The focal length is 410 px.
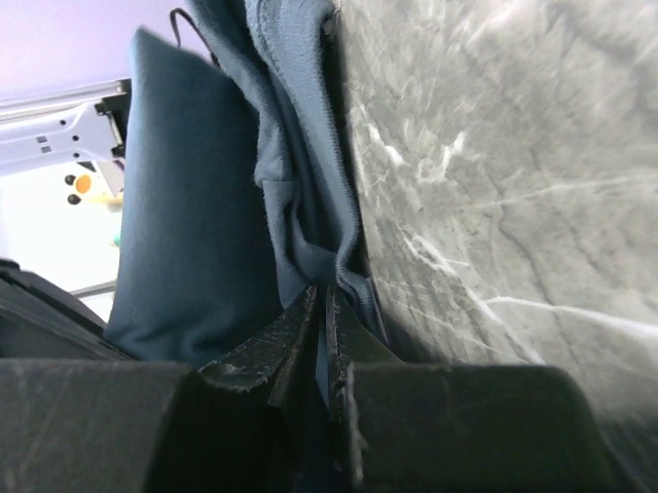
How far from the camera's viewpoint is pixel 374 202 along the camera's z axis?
0.109m

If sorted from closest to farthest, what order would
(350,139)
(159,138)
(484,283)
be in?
(484,283), (350,139), (159,138)

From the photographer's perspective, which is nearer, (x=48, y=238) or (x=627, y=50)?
(x=627, y=50)

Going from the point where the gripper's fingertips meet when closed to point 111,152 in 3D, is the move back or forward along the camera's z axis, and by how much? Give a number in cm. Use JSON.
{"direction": "forward", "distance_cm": 30.4}

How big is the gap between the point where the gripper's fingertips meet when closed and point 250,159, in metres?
0.058

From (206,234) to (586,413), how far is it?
132 mm

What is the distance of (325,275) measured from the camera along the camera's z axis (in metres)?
0.138

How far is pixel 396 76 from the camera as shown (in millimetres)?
78

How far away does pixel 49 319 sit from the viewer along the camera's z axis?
12.8 centimetres

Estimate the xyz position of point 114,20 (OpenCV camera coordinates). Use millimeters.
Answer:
(-372, -375, 668)

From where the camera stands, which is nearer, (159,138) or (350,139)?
(350,139)

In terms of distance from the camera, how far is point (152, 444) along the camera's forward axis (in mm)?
36

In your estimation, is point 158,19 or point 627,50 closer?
point 627,50

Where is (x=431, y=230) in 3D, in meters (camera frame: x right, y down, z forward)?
(0.019, -0.003, 0.080)

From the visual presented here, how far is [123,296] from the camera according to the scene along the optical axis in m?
0.140

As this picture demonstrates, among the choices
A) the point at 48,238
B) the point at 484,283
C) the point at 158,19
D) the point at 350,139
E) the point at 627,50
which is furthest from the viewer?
the point at 48,238

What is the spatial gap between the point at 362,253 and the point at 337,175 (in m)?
0.028

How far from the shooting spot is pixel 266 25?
110mm

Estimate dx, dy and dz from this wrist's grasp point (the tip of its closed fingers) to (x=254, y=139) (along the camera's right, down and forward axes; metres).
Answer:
(-0.026, -0.059, 0.005)

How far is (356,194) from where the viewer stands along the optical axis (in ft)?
0.404

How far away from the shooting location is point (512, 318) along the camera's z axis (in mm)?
61

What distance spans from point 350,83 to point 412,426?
9.1 cm

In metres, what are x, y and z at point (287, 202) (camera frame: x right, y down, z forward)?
(-0.016, -0.014, 0.133)

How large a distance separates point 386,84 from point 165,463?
75mm

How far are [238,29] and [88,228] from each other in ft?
9.575

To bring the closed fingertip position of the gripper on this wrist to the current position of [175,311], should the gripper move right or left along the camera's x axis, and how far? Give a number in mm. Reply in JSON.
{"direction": "left", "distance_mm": 51}
